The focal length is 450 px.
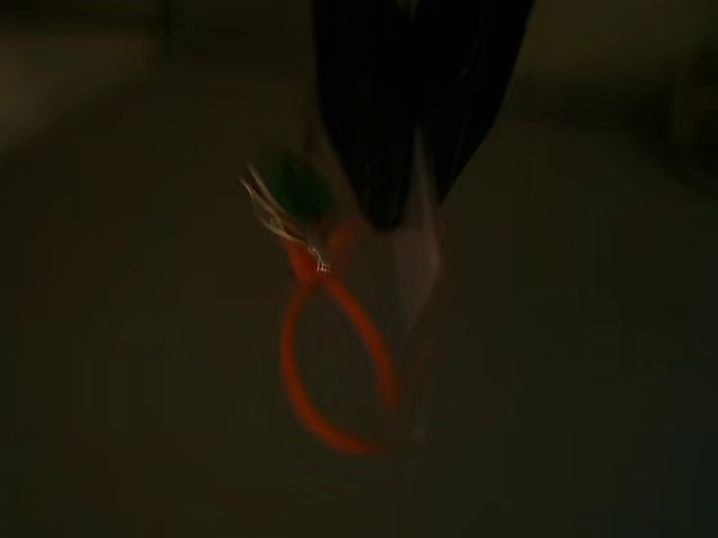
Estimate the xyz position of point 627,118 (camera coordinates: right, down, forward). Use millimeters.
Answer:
(553, -327, 908)

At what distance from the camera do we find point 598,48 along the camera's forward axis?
2.889ft

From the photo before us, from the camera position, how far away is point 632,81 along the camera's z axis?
900 mm

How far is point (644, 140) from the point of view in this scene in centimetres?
87.7

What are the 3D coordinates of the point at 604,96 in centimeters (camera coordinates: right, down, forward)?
(50.3, -37.0, 90.6)

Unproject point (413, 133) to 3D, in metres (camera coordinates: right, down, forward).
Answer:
(0.009, -0.024, 0.076)

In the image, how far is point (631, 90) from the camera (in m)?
0.903

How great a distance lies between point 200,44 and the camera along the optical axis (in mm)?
879

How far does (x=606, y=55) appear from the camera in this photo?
88.6 centimetres

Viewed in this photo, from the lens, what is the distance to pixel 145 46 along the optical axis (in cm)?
86.1

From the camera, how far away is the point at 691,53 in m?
0.879

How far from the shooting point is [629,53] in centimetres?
88.4
